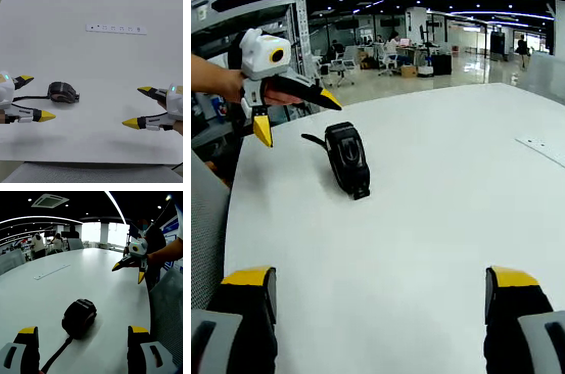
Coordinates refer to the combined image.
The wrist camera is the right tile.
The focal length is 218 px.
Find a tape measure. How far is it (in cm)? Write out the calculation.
Position in the image: (348, 156)
Endpoints: (326, 128), (369, 186)
Span in pixels = sqrt((369 - 326)**2 + (186 - 128)**2) = 72 px
Real span ~ 10.2 cm
Distance = focal length * real span / span in pixels = 218 * 10.2 / 72 = 30.9 cm
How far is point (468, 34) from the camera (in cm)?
467.6
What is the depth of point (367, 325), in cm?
15.4
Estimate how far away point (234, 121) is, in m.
0.90
